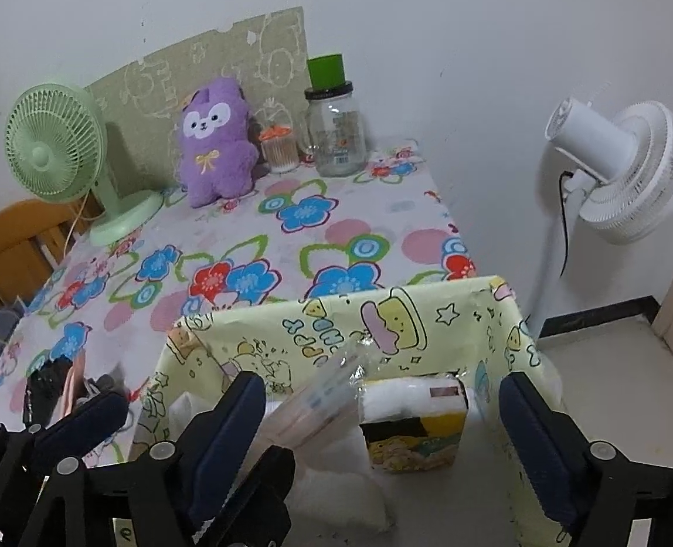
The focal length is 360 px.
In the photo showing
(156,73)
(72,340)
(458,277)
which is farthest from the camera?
(156,73)

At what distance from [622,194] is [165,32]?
2.797ft

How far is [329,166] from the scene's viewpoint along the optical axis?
54.0cm

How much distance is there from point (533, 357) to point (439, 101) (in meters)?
0.590

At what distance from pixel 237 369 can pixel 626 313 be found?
1.341 meters

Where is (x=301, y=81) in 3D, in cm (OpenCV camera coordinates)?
(-7.1, -34.4, 58.2)

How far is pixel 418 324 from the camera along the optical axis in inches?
7.73

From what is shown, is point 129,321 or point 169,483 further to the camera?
point 129,321

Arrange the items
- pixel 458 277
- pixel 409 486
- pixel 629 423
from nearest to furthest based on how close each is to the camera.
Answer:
pixel 409 486
pixel 458 277
pixel 629 423

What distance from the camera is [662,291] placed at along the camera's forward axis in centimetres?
87.7

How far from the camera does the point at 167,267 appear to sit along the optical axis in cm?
45.1

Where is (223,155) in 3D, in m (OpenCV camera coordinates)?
(-0.185, -0.188, 0.540)

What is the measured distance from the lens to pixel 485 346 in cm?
19.5

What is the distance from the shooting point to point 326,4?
1.611 feet

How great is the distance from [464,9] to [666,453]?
1.250 meters

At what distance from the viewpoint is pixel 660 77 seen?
472 millimetres

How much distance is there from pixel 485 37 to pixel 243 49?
0.433 meters

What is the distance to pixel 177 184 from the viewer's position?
70.6 cm

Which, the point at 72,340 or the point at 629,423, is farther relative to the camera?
the point at 629,423

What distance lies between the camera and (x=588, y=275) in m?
0.865

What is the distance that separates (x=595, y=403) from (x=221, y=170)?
1.146 meters

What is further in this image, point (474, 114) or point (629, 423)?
point (629, 423)

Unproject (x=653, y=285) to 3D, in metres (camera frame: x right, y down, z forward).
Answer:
(1.070, 0.036, 0.879)
